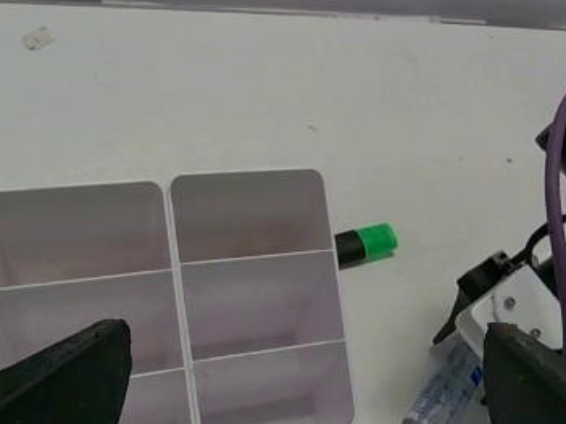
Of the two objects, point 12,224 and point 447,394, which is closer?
point 12,224

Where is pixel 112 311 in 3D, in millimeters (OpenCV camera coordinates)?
(-99, 59, 374)

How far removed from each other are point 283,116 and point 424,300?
0.736ft

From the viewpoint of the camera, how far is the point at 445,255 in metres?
0.546

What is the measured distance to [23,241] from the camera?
374 millimetres

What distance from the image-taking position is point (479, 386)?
0.468m

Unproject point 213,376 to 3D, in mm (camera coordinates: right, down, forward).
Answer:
(-40, 97, 369)

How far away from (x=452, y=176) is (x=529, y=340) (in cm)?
50.3

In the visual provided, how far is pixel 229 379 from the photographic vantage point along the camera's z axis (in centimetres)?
38.0

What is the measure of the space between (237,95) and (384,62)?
17.9cm

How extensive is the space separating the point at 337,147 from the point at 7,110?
11.37 inches

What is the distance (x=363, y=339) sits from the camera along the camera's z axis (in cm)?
48.1

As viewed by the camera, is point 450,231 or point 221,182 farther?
point 450,231

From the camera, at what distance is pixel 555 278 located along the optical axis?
1.142ft

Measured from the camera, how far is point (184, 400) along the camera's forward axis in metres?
0.356

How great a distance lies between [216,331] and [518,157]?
1.252 ft

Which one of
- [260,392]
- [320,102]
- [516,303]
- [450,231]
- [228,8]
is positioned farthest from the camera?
[228,8]

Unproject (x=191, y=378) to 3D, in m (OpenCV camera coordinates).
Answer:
(-0.050, 0.091, 0.345)

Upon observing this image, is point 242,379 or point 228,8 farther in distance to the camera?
point 228,8

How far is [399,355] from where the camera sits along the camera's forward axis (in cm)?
47.7

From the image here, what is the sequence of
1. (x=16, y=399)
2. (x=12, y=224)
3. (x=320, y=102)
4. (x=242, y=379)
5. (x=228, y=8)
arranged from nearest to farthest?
(x=16, y=399)
(x=12, y=224)
(x=242, y=379)
(x=320, y=102)
(x=228, y=8)

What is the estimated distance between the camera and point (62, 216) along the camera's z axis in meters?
0.368

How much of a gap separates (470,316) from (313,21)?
1.553 ft
